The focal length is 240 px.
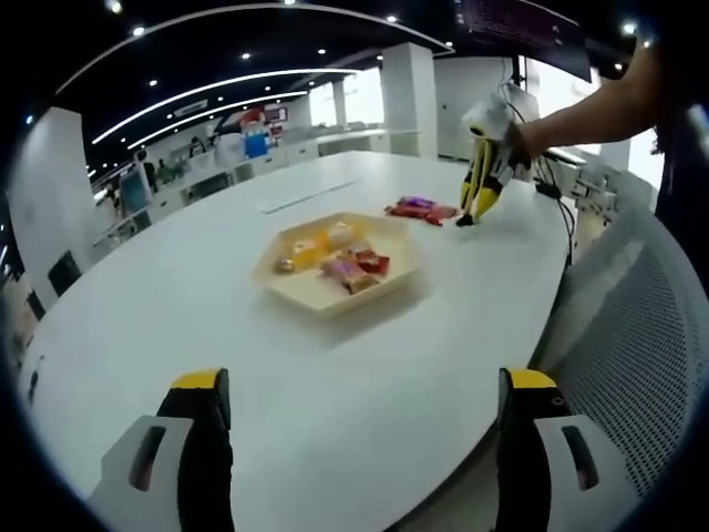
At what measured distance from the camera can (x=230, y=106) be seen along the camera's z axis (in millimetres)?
4281

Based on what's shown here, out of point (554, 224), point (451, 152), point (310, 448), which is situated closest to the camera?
point (310, 448)

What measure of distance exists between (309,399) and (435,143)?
4.712 m

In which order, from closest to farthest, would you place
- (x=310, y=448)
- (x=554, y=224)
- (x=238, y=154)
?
(x=310, y=448) < (x=554, y=224) < (x=238, y=154)

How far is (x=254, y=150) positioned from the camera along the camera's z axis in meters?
2.086

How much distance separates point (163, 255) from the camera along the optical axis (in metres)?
0.431

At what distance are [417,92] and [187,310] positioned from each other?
14.905ft

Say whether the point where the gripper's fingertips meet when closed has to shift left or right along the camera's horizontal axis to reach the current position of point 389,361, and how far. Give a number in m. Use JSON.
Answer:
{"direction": "right", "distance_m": 0.026}

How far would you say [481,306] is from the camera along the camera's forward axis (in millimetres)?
231

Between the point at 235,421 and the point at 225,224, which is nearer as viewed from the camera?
the point at 235,421

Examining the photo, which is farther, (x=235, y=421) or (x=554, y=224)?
(x=554, y=224)

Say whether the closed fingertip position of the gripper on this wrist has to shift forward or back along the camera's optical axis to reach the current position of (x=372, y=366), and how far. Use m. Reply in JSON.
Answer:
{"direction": "forward", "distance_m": 0.066}

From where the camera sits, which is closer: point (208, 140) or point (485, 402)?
point (485, 402)

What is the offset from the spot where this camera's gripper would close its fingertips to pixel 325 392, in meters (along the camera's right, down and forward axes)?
(-0.028, 0.050, 0.047)

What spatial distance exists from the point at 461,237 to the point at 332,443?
0.333m

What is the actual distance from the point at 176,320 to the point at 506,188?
0.817 meters

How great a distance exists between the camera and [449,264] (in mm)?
299

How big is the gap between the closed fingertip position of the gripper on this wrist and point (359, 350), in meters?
0.084

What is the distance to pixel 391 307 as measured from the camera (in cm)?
24.6

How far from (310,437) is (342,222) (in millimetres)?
312

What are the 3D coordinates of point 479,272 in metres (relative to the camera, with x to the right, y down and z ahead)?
(0.152, 0.002, 0.280)

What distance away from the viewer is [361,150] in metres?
2.899

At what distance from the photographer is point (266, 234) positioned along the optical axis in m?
0.431

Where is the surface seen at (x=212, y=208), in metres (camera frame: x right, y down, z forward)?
(-0.525, -0.214, 0.676)

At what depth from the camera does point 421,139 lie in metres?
3.719

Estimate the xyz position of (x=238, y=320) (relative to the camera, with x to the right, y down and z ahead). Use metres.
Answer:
(-0.146, 0.060, 0.245)

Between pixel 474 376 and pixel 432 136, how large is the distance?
15.123 feet
